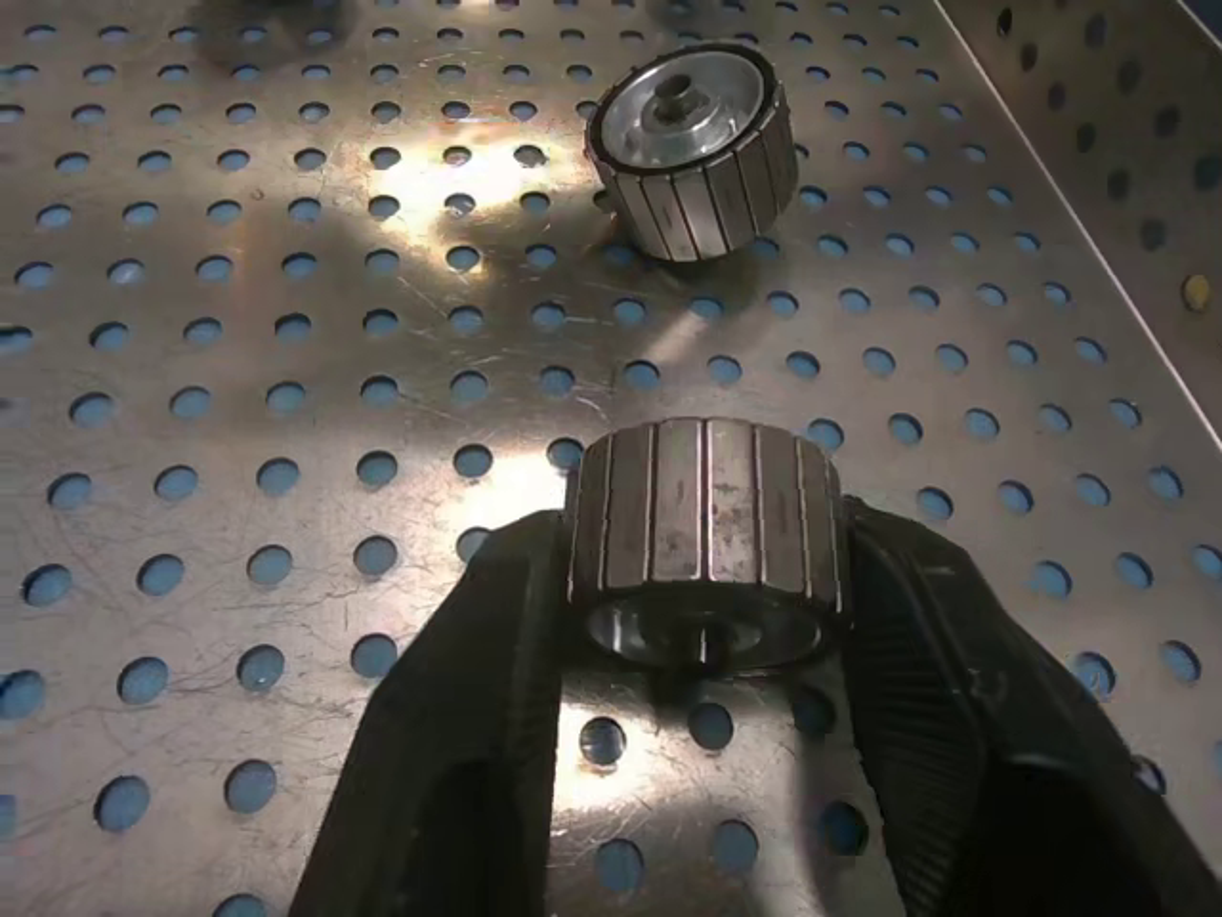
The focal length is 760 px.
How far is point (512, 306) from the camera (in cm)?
14.3
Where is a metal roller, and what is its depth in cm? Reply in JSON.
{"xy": [690, 142], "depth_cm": 13.3}
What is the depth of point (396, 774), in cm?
6.2
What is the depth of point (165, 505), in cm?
11.6
